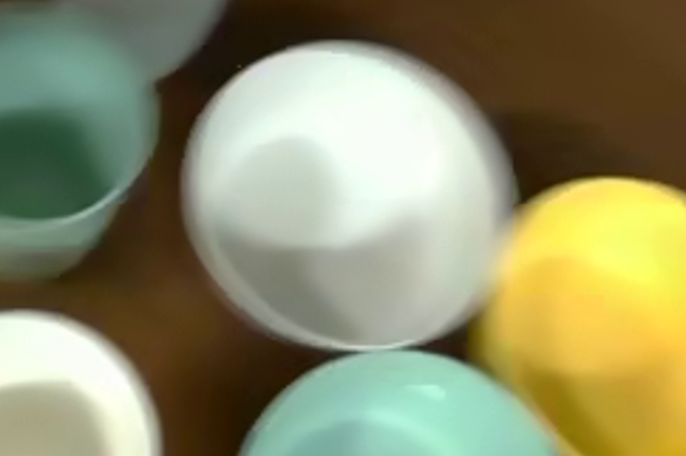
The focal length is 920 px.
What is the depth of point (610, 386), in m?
0.381
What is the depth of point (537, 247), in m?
0.372
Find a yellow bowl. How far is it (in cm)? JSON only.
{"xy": [639, 329], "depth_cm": 39.0}
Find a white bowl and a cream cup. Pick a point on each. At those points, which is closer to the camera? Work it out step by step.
White bowl: at (347, 191), depth ≈ 38.4 cm
Cream cup: at (15, 454), depth ≈ 32.4 cm
Depths: 32.4 < 38.4
Closer: cream cup
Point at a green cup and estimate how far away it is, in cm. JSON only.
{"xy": [21, 134], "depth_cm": 34.4}
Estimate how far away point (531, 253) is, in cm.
37.5
